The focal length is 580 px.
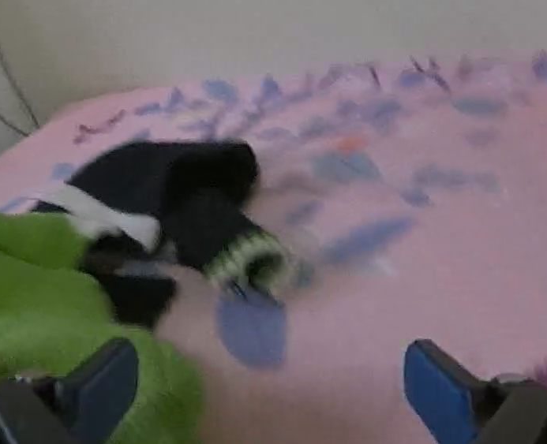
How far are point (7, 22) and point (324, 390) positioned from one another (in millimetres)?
690

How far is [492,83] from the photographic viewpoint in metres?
0.393

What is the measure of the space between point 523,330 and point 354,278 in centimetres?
8.7

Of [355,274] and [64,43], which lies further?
[64,43]

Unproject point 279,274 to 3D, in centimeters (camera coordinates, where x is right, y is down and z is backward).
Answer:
(0.3, 2.5, -28.3)

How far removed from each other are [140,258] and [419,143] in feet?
0.609

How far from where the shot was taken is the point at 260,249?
279 mm

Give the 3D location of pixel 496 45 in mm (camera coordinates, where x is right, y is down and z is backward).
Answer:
(163, -129, -391)

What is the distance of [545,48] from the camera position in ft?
1.218

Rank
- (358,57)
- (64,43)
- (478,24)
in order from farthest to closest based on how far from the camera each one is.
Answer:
(64,43) → (358,57) → (478,24)

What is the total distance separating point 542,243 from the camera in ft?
0.809

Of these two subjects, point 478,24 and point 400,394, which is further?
point 478,24

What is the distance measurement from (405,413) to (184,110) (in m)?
0.413

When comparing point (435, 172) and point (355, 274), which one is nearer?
point (355, 274)

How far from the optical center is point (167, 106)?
1.897ft

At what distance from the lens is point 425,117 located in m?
0.384

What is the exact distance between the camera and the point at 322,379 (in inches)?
9.02

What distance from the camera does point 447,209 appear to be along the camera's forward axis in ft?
0.962

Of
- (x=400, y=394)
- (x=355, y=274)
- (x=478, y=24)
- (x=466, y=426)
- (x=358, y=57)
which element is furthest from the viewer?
(x=358, y=57)

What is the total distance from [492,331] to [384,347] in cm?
4.5

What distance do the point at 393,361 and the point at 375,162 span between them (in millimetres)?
162

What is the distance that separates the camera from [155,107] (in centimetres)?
58.9

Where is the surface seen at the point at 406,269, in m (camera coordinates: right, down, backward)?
(0.061, 0.022, -0.266)
